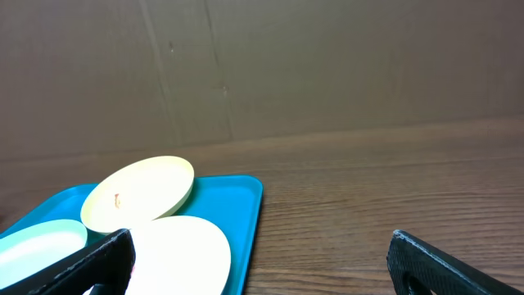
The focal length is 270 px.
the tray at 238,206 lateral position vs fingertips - 3.4 cm to the left
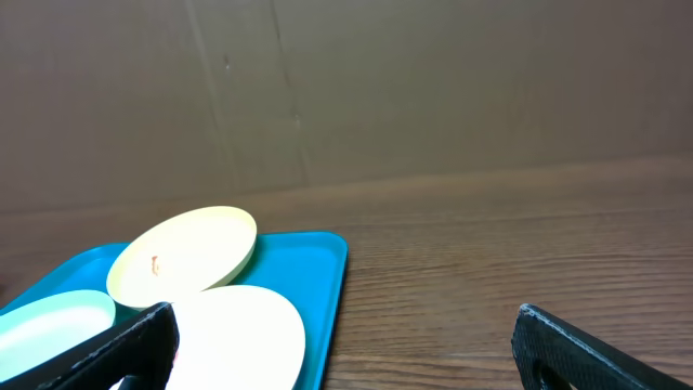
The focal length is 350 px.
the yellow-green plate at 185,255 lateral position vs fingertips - 21.4 cm to the left
